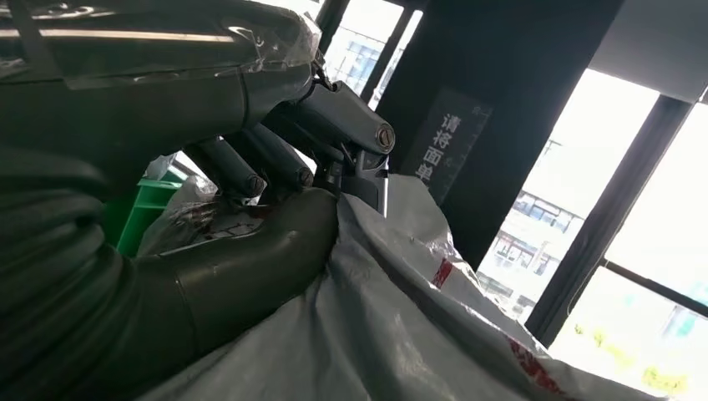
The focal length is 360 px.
Q1. Where along the depth axis is the spot at <549, 103>, counting from the camera?
[A] 0.14 m [B] 0.28 m [C] 0.07 m
A1. [B]

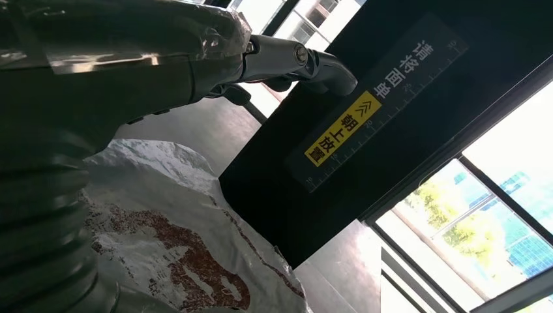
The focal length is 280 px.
Q2. Where along the depth axis is the spot at <285, 233>, counting from the camera?
[A] 0.19 m [B] 0.46 m [C] 0.29 m [D] 0.73 m
A2. [C]

